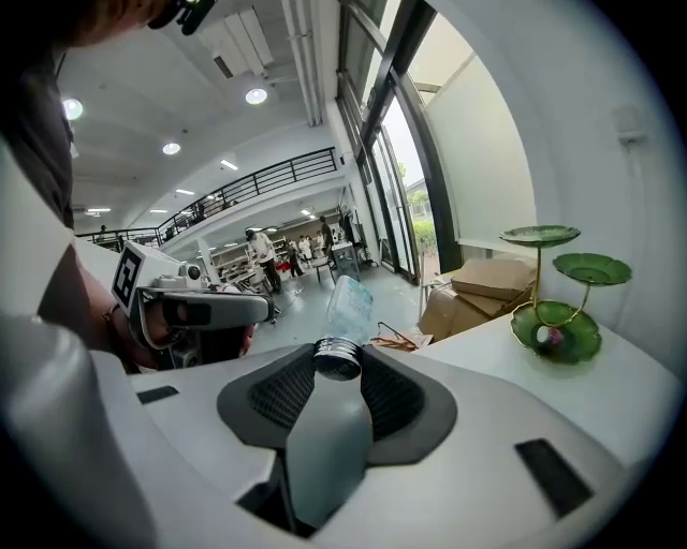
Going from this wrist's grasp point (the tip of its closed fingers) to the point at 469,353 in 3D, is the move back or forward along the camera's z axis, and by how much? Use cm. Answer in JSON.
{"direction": "forward", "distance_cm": 20.2}

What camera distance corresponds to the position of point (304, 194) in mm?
4476

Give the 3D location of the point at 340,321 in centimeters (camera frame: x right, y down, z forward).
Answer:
(0.1, 3.6, 11.0)

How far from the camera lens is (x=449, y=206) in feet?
3.975

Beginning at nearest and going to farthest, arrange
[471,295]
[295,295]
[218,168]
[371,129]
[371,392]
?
[371,392], [471,295], [371,129], [295,295], [218,168]

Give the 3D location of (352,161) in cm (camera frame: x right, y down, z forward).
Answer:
(32.8, -265.1, 353.4)

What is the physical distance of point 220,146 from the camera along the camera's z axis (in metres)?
3.550

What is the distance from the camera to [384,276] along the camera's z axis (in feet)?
10.399

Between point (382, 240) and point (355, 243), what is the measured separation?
63.6 cm

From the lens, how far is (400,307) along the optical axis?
200.2 centimetres

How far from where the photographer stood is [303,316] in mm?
2461

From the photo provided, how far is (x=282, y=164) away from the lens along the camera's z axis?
4.169 meters

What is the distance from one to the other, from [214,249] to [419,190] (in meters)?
6.094

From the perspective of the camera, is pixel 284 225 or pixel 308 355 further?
pixel 284 225

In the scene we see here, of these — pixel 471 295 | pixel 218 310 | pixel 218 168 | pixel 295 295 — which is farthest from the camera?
pixel 218 168

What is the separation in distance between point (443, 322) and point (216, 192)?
623.5 centimetres

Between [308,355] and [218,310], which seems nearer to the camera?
[308,355]

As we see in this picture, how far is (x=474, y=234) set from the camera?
103.2 centimetres

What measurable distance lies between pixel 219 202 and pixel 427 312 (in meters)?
6.076

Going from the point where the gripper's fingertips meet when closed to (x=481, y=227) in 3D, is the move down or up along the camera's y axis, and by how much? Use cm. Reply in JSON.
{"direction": "up", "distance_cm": 35.9}

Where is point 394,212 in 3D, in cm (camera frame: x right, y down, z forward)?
(89.7, -92.4, 248.1)

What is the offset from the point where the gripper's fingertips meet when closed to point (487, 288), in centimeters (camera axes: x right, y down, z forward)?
(54.5, 1.7, 35.8)

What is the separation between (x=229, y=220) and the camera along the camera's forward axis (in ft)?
14.374

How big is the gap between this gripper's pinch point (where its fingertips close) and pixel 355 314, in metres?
0.029

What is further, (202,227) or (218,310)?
(202,227)

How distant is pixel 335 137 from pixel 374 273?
362.0 cm

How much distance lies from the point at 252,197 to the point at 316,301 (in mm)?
3776
